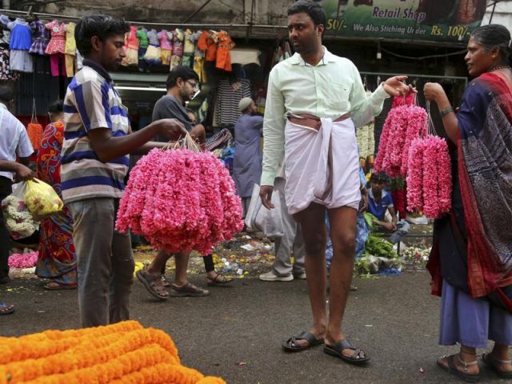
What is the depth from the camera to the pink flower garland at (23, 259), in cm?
772.7
